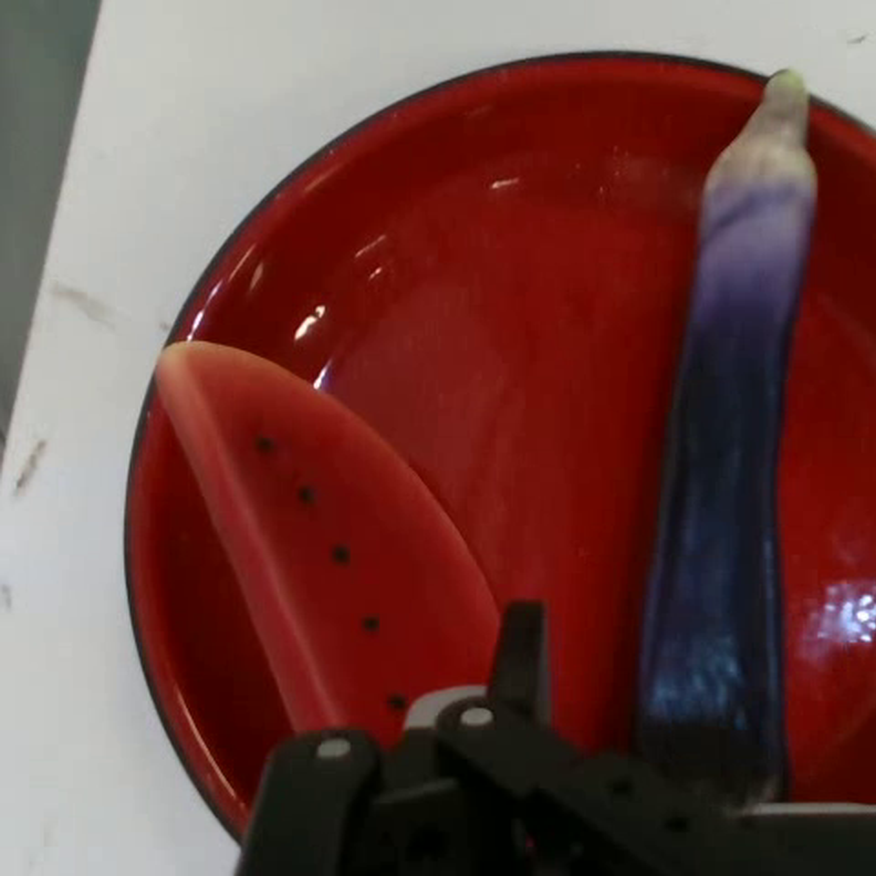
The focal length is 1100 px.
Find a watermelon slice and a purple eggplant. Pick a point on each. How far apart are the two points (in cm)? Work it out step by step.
Watermelon slice: pixel (322, 522), depth ≈ 25.9 cm
Purple eggplant: pixel (730, 475), depth ≈ 27.3 cm
Gap across the image ≈ 9.8 cm
Depth gap = 27.3 − 25.9 = 1.4 cm
Total distance = √(gap across the image² + depth gap²) = √(9.8² + 1.4²) = 9.9 cm
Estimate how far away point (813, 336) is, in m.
0.31
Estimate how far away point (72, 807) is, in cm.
31.6
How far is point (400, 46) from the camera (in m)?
0.36
